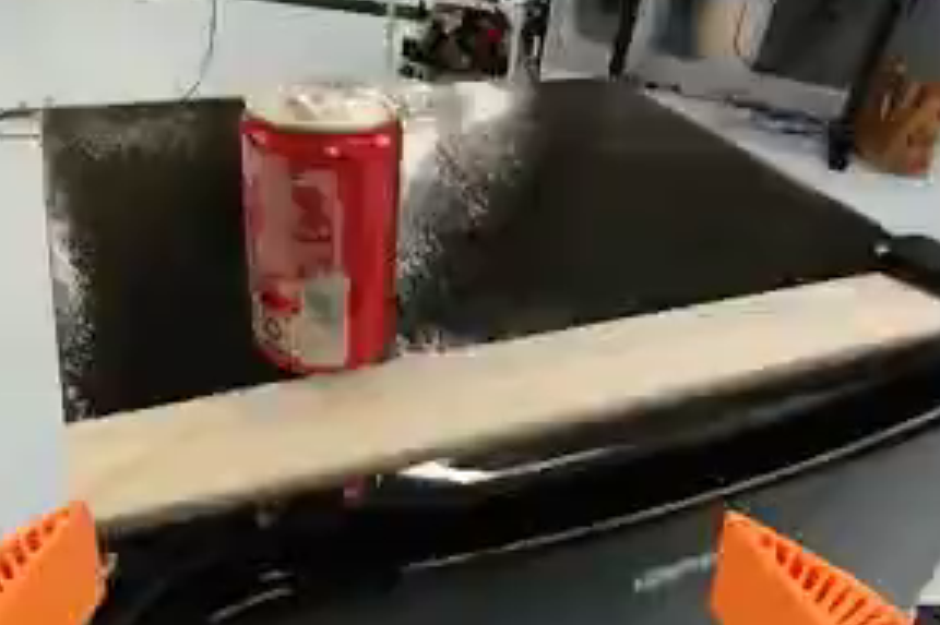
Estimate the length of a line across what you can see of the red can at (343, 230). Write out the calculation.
Physical size ≈ 5.6 cm
Edge pixels: (244, 230), (397, 230)
Size in pixels = 397 − 244 = 153 px
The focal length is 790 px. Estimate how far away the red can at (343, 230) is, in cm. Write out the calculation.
Depth = focal length × physical size ÷ size in pixels = 790 × 5.6 ÷ 153 = 28.9 cm
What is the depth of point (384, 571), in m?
0.266
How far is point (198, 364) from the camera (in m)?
0.318
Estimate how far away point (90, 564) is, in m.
0.176
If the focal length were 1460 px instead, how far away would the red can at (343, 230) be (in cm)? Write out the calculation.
Depth = focal length × physical size ÷ size in pixels = 1460 × 5.6 ÷ 153 = 53.4 cm
